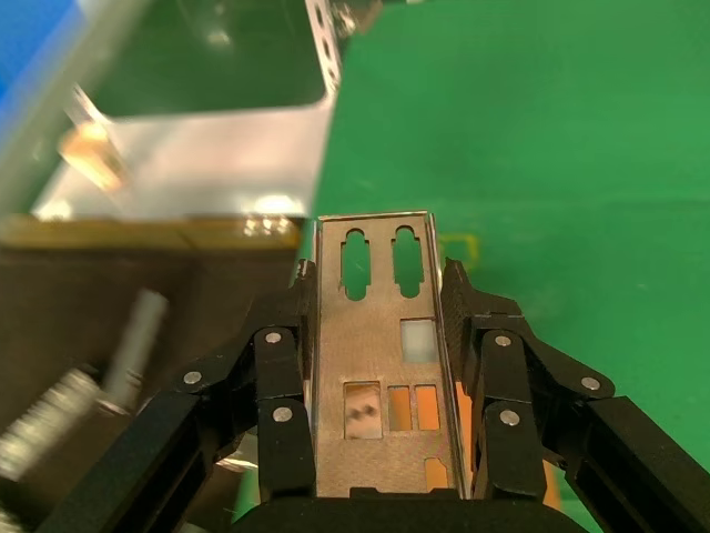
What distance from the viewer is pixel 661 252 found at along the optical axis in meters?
0.409

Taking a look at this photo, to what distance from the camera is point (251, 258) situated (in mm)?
603

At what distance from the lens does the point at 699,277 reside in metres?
0.392

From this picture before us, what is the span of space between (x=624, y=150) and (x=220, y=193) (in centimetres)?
52.2

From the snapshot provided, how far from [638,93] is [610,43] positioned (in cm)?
8.9

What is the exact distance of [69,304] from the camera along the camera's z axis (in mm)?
613

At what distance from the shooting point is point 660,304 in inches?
15.14

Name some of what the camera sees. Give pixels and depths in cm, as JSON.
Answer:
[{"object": "strip", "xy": [379, 355], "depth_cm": 15.1}]

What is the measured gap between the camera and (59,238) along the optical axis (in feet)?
2.231

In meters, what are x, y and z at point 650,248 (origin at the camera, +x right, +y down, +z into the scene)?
(0.255, -0.016, 0.413)

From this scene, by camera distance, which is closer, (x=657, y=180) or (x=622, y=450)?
(x=622, y=450)

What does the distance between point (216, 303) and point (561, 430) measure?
51.2cm

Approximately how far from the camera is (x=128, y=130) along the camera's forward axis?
0.840 m

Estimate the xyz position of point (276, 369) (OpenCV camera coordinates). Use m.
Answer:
(-0.017, 0.023, 0.107)

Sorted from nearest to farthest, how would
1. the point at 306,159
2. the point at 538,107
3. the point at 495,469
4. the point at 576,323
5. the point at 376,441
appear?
the point at 495,469 → the point at 376,441 → the point at 576,323 → the point at 538,107 → the point at 306,159

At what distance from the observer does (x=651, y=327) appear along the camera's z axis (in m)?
0.377

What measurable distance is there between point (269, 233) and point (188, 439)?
0.532 meters

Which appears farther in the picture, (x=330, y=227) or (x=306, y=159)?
(x=306, y=159)
